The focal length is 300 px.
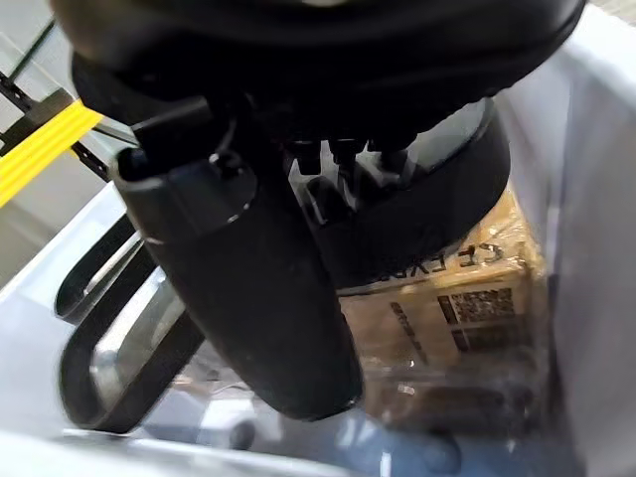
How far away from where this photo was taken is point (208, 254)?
6.6 cm

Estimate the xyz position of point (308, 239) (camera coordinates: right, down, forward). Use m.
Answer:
(-0.002, -0.002, 0.076)

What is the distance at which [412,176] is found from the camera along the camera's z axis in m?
0.091

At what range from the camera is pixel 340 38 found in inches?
1.88

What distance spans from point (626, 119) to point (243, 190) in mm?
119

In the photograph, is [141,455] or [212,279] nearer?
[212,279]

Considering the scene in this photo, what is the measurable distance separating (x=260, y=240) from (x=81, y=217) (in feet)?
1.587

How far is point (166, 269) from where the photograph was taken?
7.0 cm

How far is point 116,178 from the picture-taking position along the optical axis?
0.062 metres

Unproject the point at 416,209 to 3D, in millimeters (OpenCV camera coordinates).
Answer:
(30, -11, 91)

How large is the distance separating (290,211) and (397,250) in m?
0.041

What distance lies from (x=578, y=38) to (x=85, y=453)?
0.250 metres

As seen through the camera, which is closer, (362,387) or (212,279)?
(212,279)

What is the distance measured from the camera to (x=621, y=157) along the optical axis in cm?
9.7

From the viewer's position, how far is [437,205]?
0.300 feet

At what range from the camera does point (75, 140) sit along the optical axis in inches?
23.23

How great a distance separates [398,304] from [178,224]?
123 millimetres

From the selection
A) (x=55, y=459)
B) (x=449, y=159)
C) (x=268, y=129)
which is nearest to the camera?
(x=268, y=129)

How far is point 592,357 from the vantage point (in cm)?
13.4

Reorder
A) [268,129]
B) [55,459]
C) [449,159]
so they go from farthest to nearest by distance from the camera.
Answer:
[55,459] → [449,159] → [268,129]

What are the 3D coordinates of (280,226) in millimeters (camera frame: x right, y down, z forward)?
(-8, -5, 69)

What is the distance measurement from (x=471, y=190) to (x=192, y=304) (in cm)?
8.6

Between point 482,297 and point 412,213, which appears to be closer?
point 412,213
